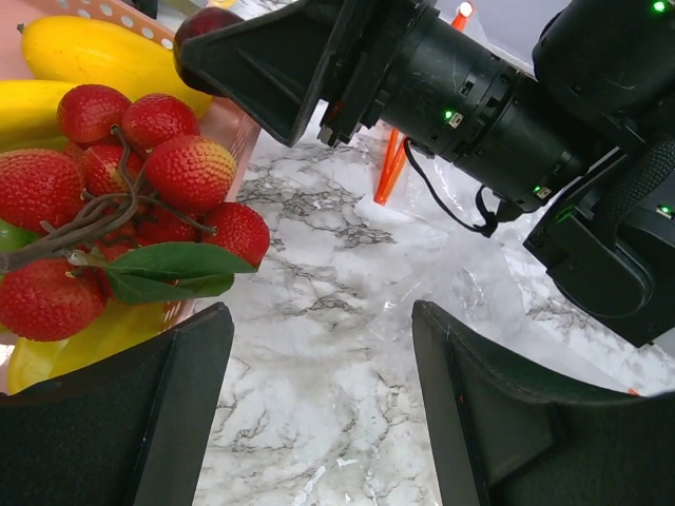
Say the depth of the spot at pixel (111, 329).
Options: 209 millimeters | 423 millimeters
209 millimeters

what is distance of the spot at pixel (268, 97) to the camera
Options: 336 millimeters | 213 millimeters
213 millimeters

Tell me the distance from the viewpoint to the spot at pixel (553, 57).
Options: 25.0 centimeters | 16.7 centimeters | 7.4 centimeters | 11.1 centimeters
16.7 centimeters

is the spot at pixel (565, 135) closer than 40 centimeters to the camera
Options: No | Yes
Yes

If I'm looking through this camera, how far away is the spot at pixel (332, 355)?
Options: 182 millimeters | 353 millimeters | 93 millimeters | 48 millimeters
353 millimeters

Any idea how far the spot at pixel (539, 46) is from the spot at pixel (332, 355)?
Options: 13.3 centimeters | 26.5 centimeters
26.5 centimeters

